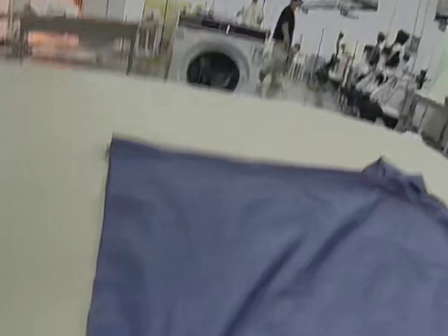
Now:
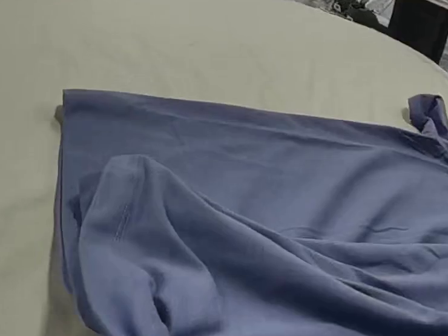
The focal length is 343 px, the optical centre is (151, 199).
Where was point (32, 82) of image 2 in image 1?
[57, 177]
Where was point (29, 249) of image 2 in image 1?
[49, 297]
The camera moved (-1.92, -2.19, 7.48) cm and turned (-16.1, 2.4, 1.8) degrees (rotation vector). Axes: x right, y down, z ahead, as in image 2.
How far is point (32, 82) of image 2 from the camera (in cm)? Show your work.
Same point in image 1: (57, 177)
Lens distortion: too large to triangulate
Depth by eye ~ 31.3 cm
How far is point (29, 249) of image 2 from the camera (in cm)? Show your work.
Same point in image 1: (49, 297)
Lens distortion: too large to triangulate
Depth by eye ~ 18.5 cm
